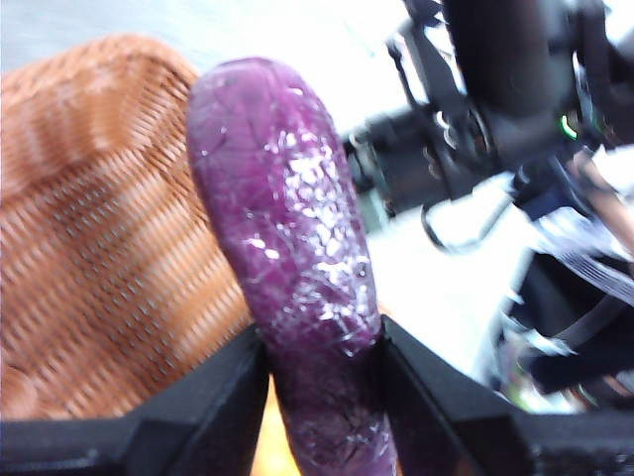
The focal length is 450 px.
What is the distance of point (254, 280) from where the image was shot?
9.4 centimetres

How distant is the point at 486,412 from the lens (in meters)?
0.069

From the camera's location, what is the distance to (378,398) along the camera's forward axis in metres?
0.107

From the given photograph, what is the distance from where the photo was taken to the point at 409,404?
0.087 meters

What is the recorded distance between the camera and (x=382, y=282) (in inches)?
20.19

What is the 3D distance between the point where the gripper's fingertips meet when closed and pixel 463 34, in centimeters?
17.5

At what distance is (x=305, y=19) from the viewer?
730 millimetres

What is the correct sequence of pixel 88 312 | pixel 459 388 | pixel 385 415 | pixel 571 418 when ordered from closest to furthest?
pixel 571 418
pixel 459 388
pixel 385 415
pixel 88 312

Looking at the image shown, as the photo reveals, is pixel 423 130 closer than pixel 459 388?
No

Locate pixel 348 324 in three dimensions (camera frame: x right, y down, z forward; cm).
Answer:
(0.5, 1.9, 9.9)

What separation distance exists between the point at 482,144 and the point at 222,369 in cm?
21.0

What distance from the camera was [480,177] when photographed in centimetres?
25.8

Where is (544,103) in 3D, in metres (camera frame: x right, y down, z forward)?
(0.116, -0.072, 0.240)

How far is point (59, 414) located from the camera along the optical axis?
0.225 metres

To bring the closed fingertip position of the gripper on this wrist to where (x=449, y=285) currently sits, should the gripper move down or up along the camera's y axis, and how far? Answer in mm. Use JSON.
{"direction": "down", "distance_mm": 33}

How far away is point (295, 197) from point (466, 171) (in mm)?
189

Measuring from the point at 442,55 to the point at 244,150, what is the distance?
203 millimetres

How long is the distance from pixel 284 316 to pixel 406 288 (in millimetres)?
449

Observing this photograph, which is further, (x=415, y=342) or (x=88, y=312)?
(x=88, y=312)

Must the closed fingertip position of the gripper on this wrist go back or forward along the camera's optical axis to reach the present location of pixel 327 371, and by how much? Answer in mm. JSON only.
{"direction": "back", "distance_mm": 31}

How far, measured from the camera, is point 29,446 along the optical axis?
0.053 m

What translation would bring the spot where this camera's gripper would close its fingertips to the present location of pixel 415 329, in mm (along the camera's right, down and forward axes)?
(101, 75, 369)

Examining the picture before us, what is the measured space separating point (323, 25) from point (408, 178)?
1.943ft

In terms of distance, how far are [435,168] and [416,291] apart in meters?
0.303

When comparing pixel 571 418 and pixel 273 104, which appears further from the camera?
pixel 273 104

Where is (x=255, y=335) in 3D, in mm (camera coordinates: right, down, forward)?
(-16, 23, 106)

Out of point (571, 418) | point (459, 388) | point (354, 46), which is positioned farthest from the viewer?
point (354, 46)
